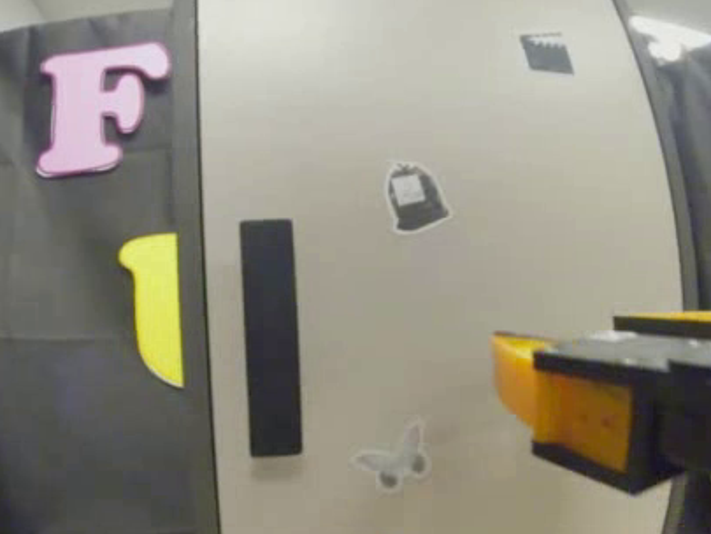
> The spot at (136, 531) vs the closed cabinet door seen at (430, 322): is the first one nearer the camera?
Nope
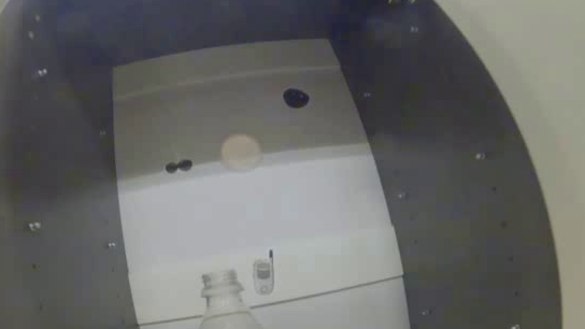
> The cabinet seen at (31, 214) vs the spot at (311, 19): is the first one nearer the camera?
Yep
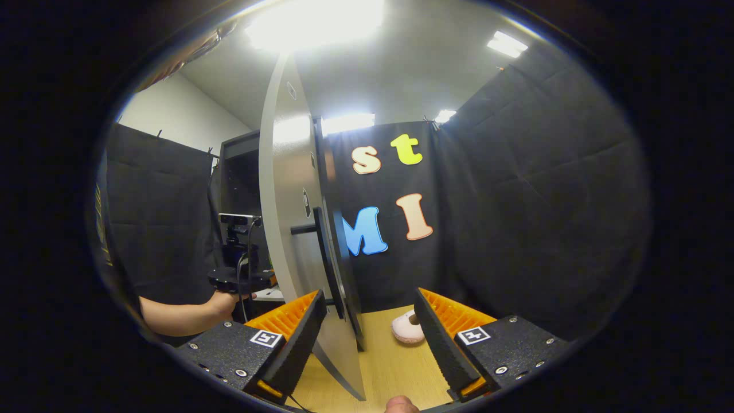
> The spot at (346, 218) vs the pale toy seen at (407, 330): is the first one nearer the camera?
Nope
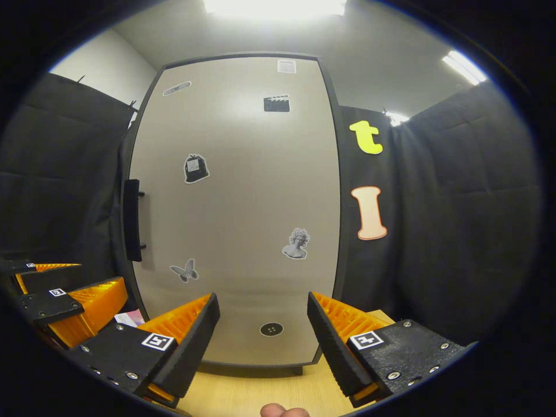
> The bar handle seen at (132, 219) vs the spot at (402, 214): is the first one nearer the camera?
Yep
